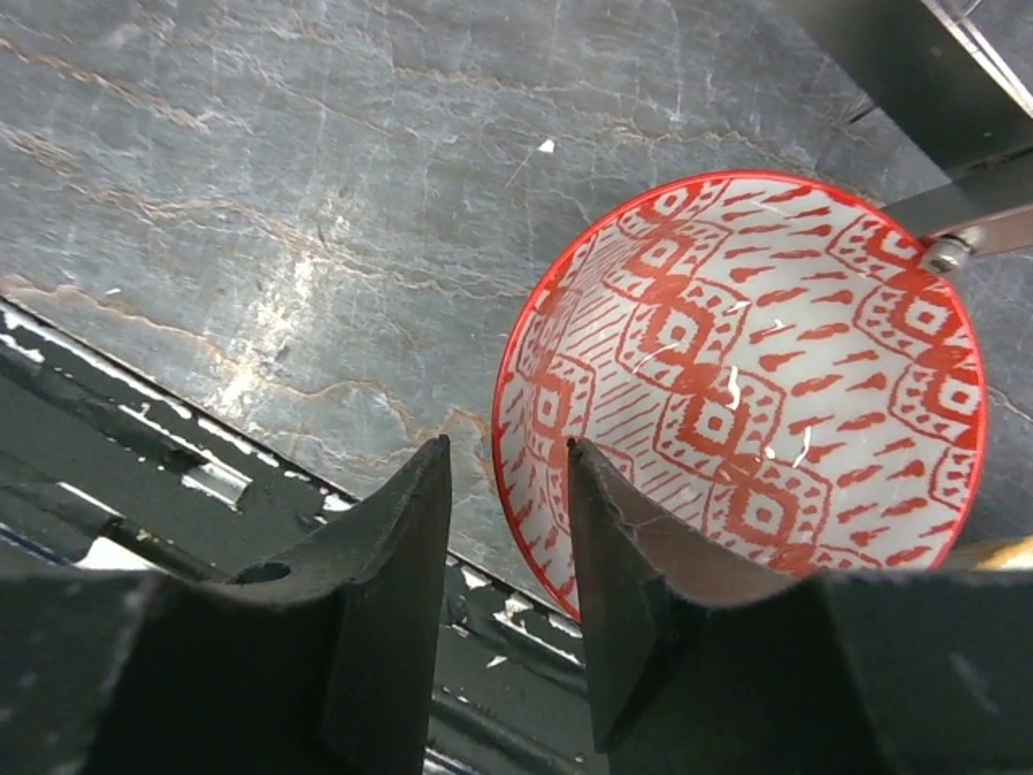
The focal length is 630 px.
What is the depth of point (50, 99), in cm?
18.1
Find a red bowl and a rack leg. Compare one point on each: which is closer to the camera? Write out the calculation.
Red bowl: at (759, 389), depth ≈ 18.9 cm
Rack leg: at (969, 242), depth ≈ 13.5 cm
Compare the depths: 13.5 < 18.9
Closer: rack leg
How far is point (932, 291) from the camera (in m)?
0.146
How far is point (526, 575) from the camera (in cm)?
20.3
